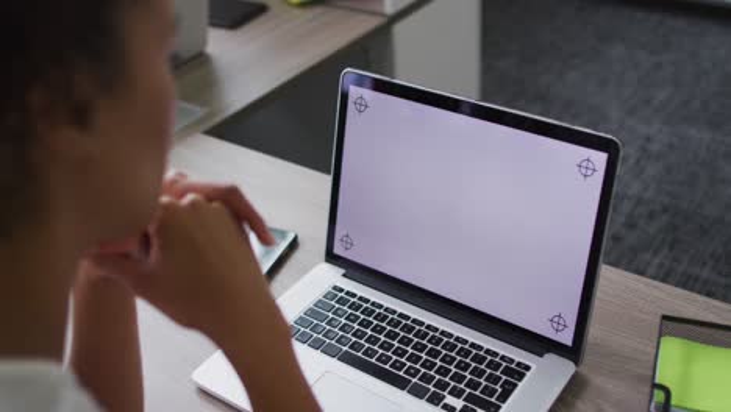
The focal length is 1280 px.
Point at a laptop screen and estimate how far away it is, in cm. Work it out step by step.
Position in the image: (467, 208)
Edge pixels: (342, 145), (586, 267)
Size in the image = √((586 − 342)² + (267 − 145)²) = 273 px
Actual size ≈ 32.1 cm
Distance = focal length × actual size / size in the image = 1280 × 32.1 / 273 = 150.5 cm
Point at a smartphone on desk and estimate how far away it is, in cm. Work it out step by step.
Position in the image: (275, 250)
Edge pixels: (256, 259), (294, 233)
Size in the image = √((294 − 256)² + (259 − 233)²) = 46 px
Actual size ≈ 6.1 cm
Distance = focal length × actual size / size in the image = 1280 × 6.1 / 46 = 169.7 cm
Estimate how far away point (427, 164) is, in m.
1.527
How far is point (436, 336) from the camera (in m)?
1.509
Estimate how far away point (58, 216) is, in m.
1.049
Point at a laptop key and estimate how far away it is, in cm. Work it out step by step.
Position in the image: (374, 370)
Edge pixels: (341, 355), (408, 386)
Size in the image = √((408 − 341)² + (386 − 355)²) = 74 px
Actual size ≈ 8.5 cm
Distance = focal length × actual size / size in the image = 1280 × 8.5 / 74 = 147.0 cm
